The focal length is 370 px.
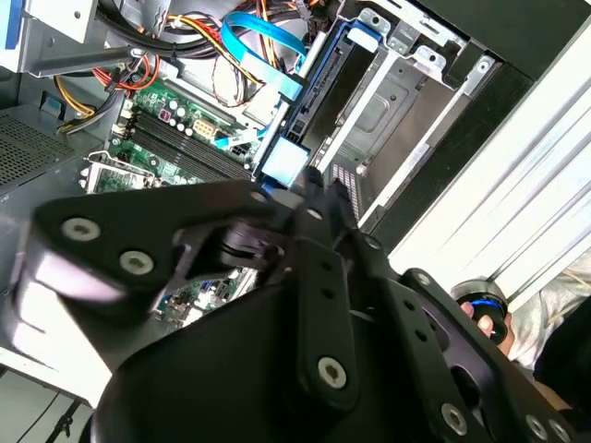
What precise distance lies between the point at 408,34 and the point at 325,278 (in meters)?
0.160

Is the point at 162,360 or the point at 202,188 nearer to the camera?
the point at 162,360

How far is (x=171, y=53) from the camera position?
29.7cm

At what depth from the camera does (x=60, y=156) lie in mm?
341

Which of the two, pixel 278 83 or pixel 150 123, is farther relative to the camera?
pixel 150 123

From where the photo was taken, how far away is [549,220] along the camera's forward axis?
39.2 cm

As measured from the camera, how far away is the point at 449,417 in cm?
6.7

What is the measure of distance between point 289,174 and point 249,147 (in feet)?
0.504

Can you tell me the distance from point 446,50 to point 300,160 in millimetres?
98

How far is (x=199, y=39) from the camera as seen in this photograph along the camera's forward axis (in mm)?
299

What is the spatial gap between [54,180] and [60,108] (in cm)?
9.5

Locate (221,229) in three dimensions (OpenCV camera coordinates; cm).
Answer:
(-2.1, 0.3, 10.3)

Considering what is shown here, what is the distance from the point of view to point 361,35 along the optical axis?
0.185m

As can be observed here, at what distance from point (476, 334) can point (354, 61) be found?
0.510ft

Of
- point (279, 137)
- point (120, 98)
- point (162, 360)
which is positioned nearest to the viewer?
point (162, 360)

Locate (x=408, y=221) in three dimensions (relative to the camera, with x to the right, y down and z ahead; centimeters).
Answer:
(6.9, 0.1, 21.9)

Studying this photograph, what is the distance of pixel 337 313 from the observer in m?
0.080

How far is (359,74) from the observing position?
20.3cm

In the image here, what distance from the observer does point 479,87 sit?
184 millimetres

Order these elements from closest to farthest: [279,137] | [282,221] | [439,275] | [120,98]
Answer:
[282,221], [279,137], [120,98], [439,275]

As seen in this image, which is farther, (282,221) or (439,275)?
(439,275)

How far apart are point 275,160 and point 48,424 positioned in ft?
4.933

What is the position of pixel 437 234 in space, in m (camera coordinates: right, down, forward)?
(0.163, 0.017, 0.416)
